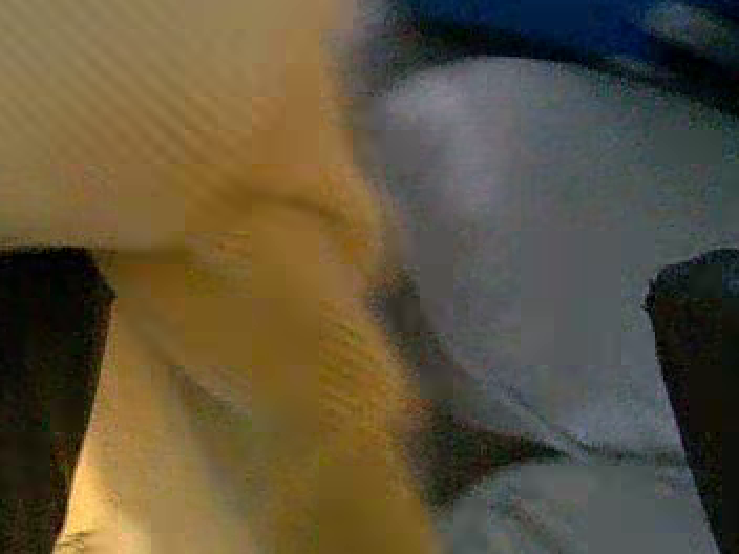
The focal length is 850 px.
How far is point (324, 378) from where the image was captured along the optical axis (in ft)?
0.29

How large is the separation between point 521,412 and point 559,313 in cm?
4.5

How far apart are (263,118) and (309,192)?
11 millimetres

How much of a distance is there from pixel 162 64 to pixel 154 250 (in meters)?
0.02

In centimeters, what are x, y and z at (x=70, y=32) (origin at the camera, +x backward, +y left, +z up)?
(-6.3, 2.3, 1.9)

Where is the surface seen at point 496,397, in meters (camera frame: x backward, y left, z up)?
(-0.323, -0.047, -0.045)

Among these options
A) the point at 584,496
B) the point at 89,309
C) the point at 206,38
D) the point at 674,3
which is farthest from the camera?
the point at 674,3

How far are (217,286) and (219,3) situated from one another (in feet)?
0.10

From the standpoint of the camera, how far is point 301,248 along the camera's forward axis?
0.274 feet

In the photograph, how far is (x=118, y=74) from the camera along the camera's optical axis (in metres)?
0.07

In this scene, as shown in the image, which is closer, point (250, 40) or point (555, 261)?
point (250, 40)

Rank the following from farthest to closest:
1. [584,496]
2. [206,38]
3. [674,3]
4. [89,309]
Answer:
[674,3]
[584,496]
[89,309]
[206,38]

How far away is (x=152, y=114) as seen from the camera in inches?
2.67

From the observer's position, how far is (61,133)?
0.07 metres

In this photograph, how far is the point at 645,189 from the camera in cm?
38.1

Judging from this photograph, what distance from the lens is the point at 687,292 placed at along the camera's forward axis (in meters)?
0.10

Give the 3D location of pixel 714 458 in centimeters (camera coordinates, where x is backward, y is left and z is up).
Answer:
(-9.4, -3.7, -1.9)

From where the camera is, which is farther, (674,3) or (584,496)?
(674,3)

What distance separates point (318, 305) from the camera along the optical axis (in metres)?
0.09

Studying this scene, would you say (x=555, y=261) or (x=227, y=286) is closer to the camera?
(x=227, y=286)

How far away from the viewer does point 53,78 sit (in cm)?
6.5

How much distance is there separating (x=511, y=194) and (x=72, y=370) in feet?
1.01
